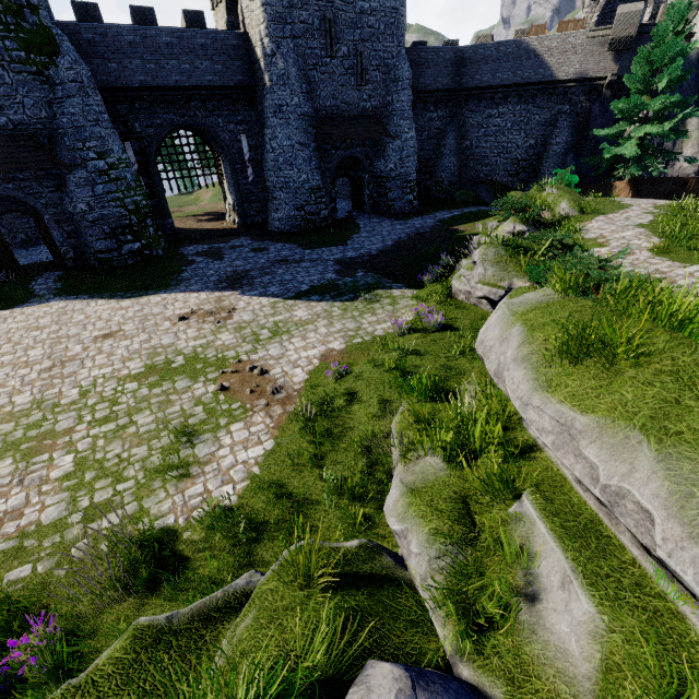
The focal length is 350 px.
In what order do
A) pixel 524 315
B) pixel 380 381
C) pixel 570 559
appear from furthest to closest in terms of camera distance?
pixel 380 381
pixel 524 315
pixel 570 559

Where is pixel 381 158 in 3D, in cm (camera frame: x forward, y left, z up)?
(2592, -239, 1414)

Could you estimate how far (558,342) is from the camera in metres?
4.15

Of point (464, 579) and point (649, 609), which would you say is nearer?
point (649, 609)

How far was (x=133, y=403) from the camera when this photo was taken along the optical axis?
360 inches

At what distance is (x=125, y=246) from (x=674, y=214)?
83.9 ft

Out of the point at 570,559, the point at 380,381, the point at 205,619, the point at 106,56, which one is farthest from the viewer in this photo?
the point at 106,56

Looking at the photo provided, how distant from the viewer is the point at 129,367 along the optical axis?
10.5 meters

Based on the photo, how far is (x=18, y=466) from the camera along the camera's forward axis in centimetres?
754

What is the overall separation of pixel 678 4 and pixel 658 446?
27.9 metres

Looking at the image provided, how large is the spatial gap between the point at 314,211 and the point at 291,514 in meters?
22.0

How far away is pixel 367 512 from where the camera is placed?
6.28 m

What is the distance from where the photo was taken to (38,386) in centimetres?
998

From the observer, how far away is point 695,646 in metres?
2.77

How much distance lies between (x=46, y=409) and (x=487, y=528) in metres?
10.8

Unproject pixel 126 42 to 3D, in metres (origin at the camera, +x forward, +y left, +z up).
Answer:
(18.64, 11.91, 16.40)

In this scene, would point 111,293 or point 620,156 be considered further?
point 620,156

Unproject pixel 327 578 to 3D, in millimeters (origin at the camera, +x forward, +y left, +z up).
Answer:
(4211, 270, -2757)

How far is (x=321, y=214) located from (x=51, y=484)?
2183cm

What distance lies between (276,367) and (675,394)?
866 centimetres

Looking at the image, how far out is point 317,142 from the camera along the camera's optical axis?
73.2 ft

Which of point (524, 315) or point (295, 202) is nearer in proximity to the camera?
point (524, 315)

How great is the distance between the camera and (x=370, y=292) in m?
14.2
